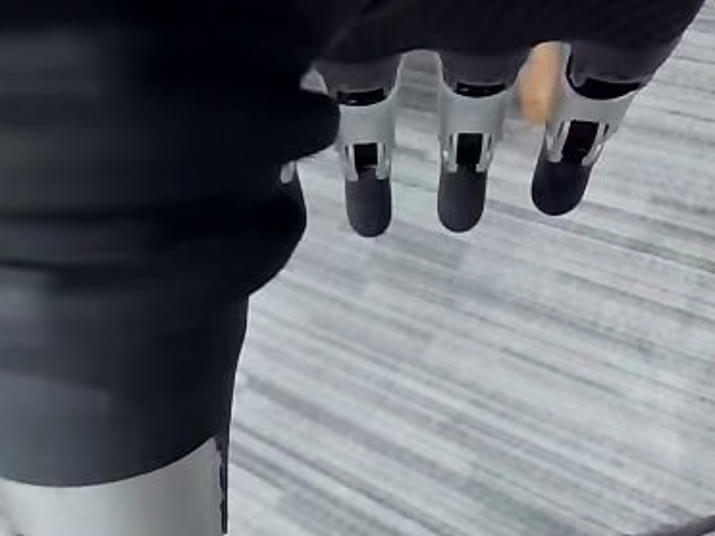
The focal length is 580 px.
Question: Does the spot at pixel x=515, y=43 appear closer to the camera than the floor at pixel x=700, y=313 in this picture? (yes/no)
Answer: yes

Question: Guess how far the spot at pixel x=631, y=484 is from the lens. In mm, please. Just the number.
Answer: 528

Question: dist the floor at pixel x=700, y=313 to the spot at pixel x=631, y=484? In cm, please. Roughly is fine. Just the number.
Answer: 19

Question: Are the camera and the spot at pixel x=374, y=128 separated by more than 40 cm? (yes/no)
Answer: no

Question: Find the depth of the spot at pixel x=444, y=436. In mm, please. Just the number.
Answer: 600

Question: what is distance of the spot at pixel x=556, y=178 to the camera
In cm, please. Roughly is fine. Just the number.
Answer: 18

